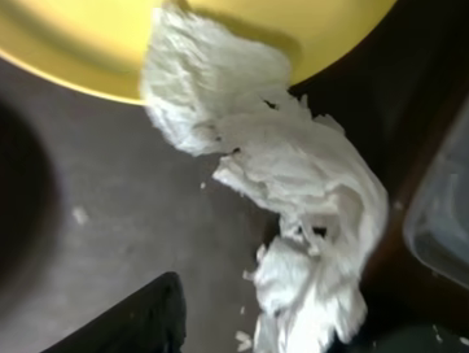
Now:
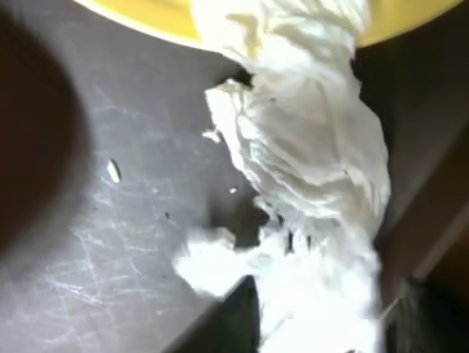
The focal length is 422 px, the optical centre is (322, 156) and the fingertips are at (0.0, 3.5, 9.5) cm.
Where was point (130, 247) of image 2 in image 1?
[99, 280]
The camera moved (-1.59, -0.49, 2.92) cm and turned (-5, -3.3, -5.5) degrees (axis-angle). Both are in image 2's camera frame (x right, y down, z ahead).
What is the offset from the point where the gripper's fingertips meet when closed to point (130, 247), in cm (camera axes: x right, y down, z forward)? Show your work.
In image 1: (99, 280)
Lens distortion: small
Without the rotation = (99, 280) rotated by (5, 3.3, 5.5) degrees = (125, 218)
Shift in y = 218 - 247 = -29 px
Pixels from centre = 218 - 156 = 62 px
Depth = (focal length * move down - pixels from centre * move ahead) / shift = (422 * (-0.49) - 62 * 2.92) / (-29) = (-206.78 - 181.04) / (-29) = -387.82 / (-29) = 13.4 cm
Right of the camera = (x - centre x) * depth / focal length = (130 - 322) * 13.4 / 422 = -6.1 cm
Down from the camera = (y - centre y) * depth / focal length = (247 - 156) * 13.4 / 422 = 2.9 cm
From the fingertips = (right, down, depth) - fingertips = (-6.1, 2.9, 13.4) - (0.0, 3.5, 9.5) = (-6.1, -0.6, 3.9) cm
Between the fingers? no
